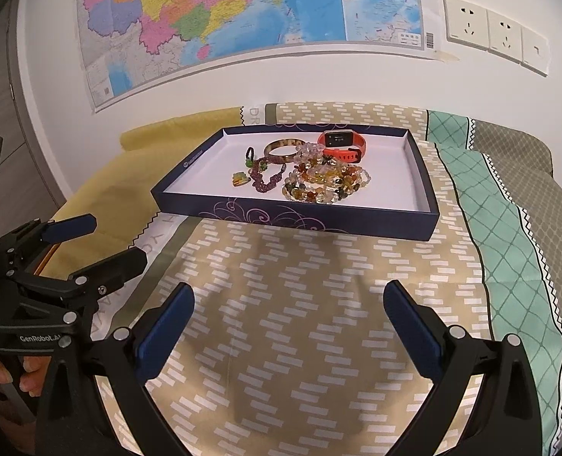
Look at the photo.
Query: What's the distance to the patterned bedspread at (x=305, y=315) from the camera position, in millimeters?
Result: 151
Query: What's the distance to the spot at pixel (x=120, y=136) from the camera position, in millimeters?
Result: 542
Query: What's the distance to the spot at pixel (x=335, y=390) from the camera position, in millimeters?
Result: 110
